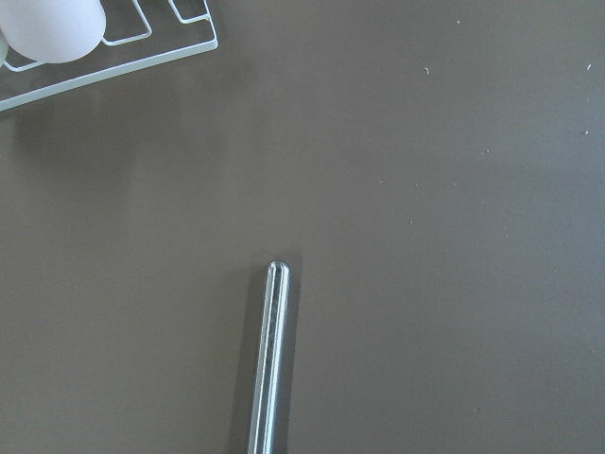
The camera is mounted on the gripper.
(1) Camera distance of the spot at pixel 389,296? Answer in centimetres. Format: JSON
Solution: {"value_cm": 42.2}
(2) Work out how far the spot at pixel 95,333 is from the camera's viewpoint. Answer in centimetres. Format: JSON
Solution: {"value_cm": 39.7}
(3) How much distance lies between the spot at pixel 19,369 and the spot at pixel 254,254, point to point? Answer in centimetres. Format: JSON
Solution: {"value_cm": 23.2}
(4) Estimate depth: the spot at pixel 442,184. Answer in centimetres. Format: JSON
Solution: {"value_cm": 43.5}
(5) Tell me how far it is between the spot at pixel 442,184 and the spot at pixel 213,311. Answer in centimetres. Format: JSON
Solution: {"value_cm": 25.4}
